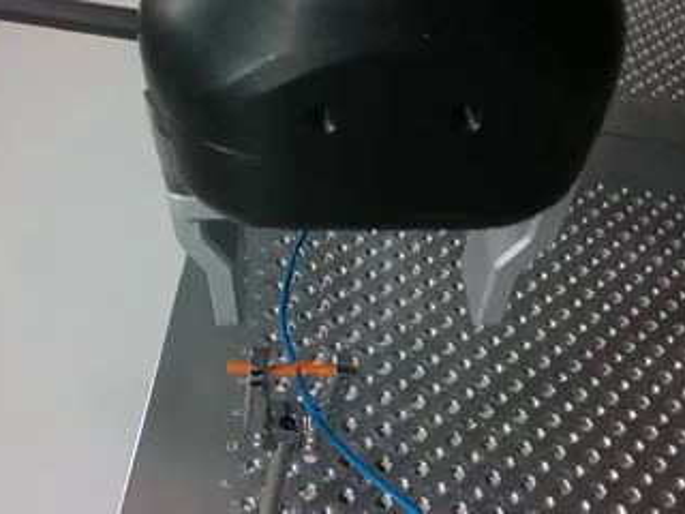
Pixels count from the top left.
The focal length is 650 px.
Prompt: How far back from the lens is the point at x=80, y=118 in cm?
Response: 52.5

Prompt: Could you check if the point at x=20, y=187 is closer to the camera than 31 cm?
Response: Nope.

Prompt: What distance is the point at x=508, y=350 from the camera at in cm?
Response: 41.4

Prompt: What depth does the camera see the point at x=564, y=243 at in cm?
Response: 48.3

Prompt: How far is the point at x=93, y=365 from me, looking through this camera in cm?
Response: 37.1

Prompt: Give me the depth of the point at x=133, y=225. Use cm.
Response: 45.0

